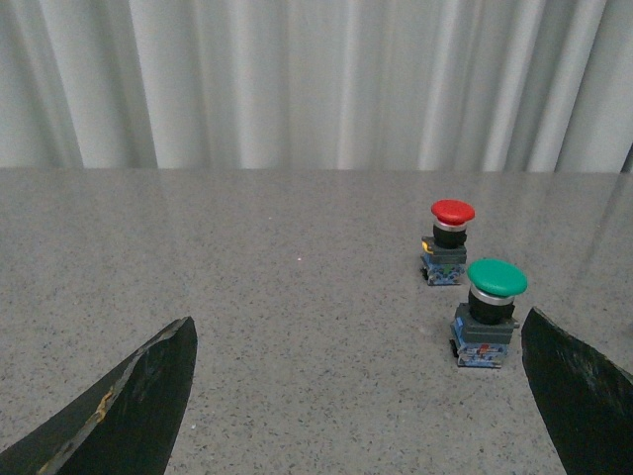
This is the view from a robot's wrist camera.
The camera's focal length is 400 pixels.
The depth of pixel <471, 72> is 24.0 inches.
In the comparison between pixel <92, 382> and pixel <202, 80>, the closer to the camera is pixel <92, 382>.
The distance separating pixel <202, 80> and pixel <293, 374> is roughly 20.1 inches.
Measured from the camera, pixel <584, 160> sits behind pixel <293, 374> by 15.3 inches.
